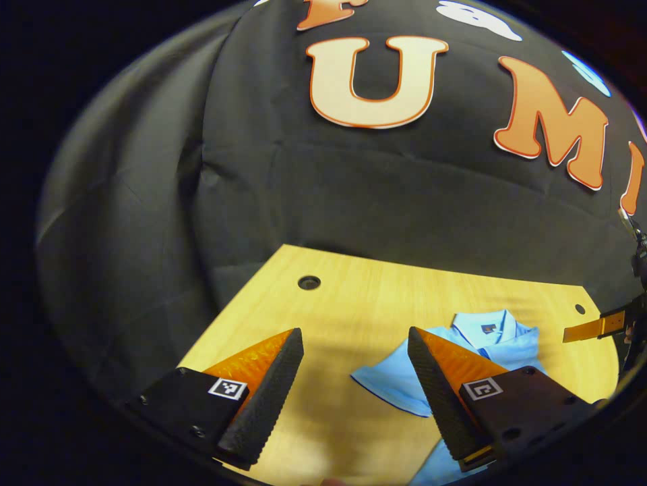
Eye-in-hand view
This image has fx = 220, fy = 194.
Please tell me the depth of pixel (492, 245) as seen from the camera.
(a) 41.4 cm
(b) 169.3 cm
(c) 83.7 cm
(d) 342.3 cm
a
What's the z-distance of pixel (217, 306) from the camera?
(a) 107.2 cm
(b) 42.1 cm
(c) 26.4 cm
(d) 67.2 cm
d
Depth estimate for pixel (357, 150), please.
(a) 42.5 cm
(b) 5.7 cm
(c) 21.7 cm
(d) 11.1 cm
a
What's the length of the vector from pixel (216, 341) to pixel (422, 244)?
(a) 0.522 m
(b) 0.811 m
a
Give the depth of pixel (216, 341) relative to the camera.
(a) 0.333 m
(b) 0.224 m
a
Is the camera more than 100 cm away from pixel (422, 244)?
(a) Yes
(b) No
b
